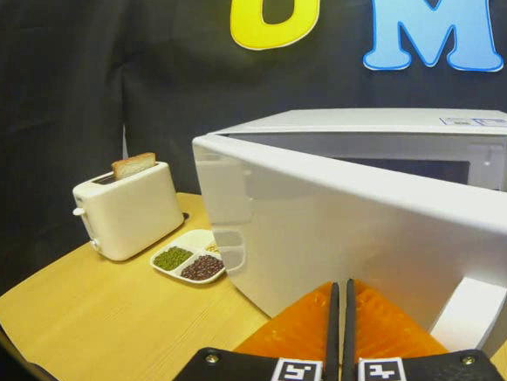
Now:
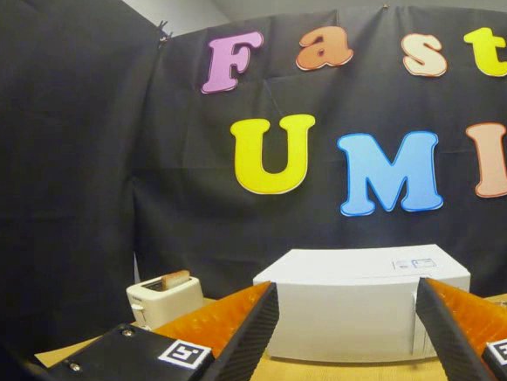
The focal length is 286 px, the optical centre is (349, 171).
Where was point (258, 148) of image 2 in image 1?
[258, 1]
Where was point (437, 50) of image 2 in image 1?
out of view
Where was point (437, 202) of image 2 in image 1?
[496, 63]
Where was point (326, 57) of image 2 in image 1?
out of view
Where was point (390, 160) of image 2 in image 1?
[431, 4]
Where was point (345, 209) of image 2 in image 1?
[369, 60]
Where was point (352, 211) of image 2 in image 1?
[380, 64]
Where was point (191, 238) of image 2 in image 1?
[180, 119]
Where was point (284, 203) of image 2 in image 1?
[292, 62]
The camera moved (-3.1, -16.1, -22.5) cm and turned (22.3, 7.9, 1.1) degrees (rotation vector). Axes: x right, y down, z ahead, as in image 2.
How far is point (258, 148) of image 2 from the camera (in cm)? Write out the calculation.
Match in image 1: (258, 1)
Lens distortion: too large to triangulate
Depth by eye ≈ 97.1 cm
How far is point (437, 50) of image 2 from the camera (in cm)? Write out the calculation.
Match in image 1: out of view, so can't triangulate
Depth by eye ≈ 101.7 cm
